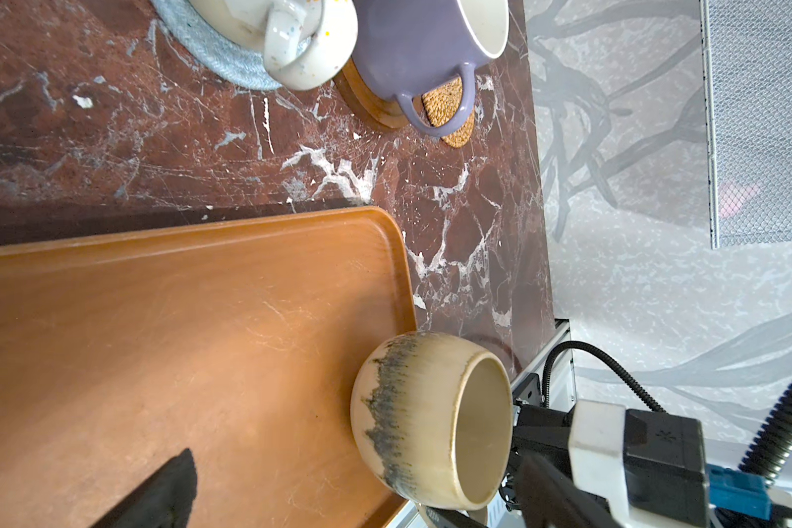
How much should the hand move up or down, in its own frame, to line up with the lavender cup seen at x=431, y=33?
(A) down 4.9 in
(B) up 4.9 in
(B)
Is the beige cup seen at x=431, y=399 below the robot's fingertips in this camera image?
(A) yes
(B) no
(B)
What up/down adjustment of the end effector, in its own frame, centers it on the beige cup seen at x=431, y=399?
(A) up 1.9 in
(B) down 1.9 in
(B)
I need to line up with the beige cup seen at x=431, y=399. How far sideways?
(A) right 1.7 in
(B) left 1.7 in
(A)
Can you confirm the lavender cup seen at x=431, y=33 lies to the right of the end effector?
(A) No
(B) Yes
(B)
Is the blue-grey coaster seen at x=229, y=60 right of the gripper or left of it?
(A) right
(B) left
(B)
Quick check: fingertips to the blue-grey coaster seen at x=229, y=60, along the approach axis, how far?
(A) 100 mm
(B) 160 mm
(B)
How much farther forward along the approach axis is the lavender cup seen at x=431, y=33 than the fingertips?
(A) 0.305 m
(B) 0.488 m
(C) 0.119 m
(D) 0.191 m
(D)
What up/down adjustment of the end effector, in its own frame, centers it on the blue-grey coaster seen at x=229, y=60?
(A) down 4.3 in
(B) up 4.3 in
(B)
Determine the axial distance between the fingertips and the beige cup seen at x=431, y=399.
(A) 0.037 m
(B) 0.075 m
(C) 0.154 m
(B)
